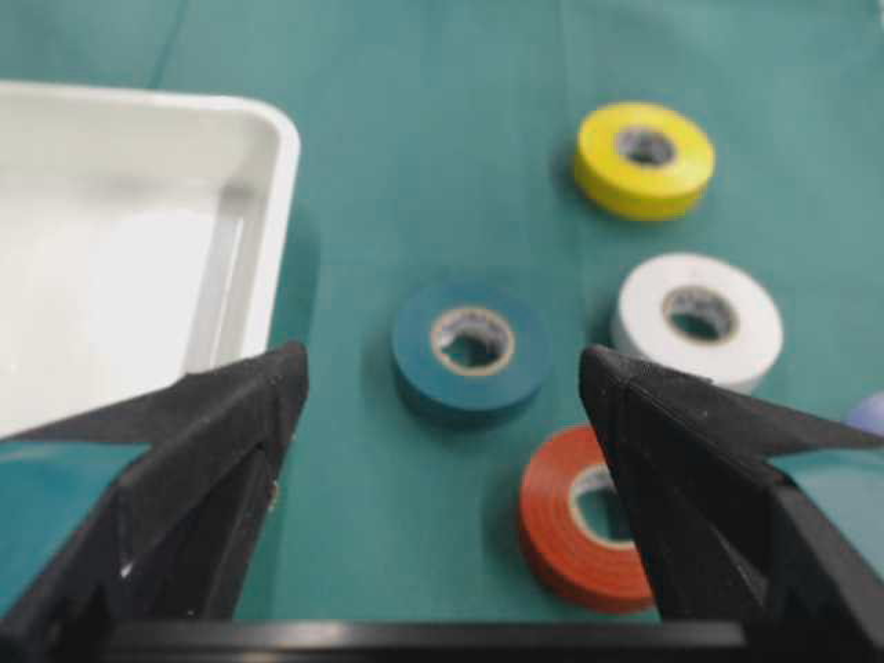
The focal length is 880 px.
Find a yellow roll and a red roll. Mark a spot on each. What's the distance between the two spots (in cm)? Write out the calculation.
Yellow roll: pixel (642, 159), depth ≈ 48.3 cm
Red roll: pixel (594, 572), depth ≈ 31.9 cm
Offset in the image plane ≈ 19.0 cm
Depth offset = 48.3 − 31.9 = 16.4 cm
Distance = √(offset in the image plane² + depth offset²) = √(19.0² + 16.4²) = 25.1 cm
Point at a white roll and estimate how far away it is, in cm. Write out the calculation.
Pixel: (692, 314)
Opposite edges: (620, 289), (782, 345)
Apparent size = √((782 − 620)² + (345 − 289)²) = 171 px
Physical size ≈ 7.6 cm
Depth = focal length × physical size ÷ apparent size = 880 × 7.6 ÷ 171 = 39.1 cm
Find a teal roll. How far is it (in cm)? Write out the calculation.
Pixel: (471, 351)
Opposite edges: (396, 367), (543, 332)
Apparent size = √((543 − 396)² + (367 − 332)²) = 151 px
Physical size ≈ 6.8 cm
Depth = focal length × physical size ÷ apparent size = 880 × 6.8 ÷ 151 = 39.6 cm
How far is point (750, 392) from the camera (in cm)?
40.1
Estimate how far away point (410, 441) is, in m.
0.368
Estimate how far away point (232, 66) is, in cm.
51.5
